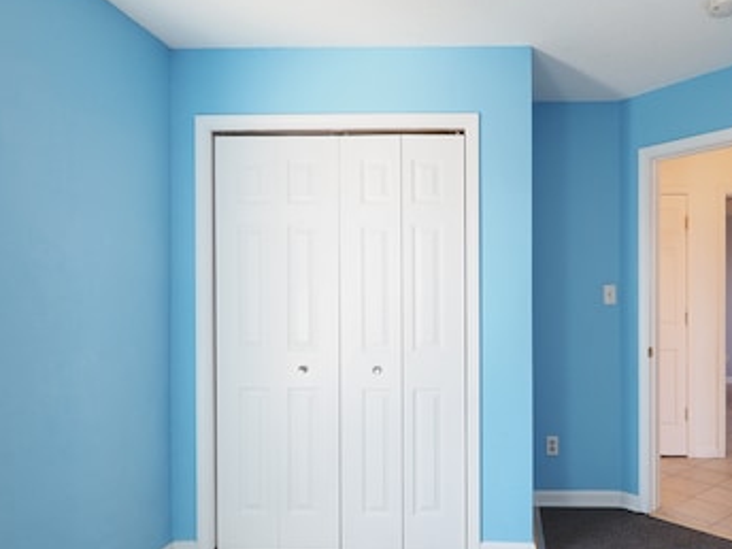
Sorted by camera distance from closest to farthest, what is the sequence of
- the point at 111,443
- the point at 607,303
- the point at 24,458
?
the point at 24,458 → the point at 111,443 → the point at 607,303

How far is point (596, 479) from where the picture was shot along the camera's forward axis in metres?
3.05

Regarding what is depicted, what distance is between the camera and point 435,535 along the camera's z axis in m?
2.58

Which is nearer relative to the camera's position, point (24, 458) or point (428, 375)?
point (24, 458)

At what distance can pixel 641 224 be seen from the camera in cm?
293

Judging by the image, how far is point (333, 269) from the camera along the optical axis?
274 cm

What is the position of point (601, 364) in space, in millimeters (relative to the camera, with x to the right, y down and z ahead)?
(1431, 552, 3073)

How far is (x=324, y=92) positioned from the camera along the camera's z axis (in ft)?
9.01

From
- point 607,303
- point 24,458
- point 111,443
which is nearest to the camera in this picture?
point 24,458

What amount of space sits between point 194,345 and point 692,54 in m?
2.78

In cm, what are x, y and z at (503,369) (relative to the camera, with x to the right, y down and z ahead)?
(66, 45, 251)

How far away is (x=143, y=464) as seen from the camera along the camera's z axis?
2.69 meters

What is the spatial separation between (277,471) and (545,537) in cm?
140

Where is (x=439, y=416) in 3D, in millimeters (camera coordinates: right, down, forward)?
(374, 685, 2606)

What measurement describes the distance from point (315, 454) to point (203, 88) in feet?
6.03

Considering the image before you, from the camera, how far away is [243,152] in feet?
9.43

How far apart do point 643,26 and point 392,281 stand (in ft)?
5.26

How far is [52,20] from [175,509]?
6.94ft

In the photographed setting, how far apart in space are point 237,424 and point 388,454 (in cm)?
75

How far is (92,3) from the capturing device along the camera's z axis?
2459 mm

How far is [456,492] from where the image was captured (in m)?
2.57

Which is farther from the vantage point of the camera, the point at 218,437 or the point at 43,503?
the point at 218,437
